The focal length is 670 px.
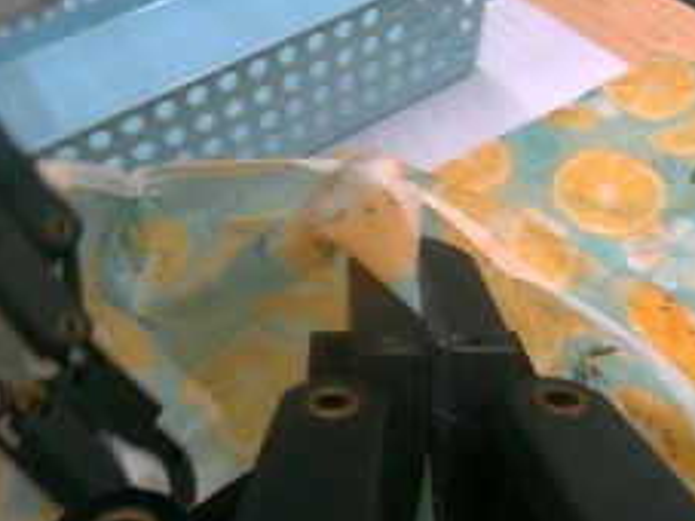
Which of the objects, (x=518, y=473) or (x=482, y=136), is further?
(x=482, y=136)

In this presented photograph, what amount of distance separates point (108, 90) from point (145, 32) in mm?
58

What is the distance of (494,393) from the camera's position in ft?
0.250

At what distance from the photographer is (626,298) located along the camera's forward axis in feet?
0.910

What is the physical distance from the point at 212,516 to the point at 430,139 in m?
0.314

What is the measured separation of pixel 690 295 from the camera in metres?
0.278

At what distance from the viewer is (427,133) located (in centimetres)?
35.9

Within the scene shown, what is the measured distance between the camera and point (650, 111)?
33.8 cm

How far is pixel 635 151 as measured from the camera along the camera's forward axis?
0.323 metres

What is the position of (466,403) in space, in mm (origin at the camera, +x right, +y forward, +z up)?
(14, 76, -16)

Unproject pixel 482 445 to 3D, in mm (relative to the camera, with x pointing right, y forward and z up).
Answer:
(15, 76, -21)

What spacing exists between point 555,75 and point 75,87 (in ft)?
0.941

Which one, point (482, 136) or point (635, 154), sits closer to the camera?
point (635, 154)

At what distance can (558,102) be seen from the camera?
36.6cm

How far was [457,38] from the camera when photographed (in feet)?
1.162

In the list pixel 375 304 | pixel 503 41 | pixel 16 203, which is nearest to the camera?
pixel 375 304

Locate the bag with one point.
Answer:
(371, 219)

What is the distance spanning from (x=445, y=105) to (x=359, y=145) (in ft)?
0.183
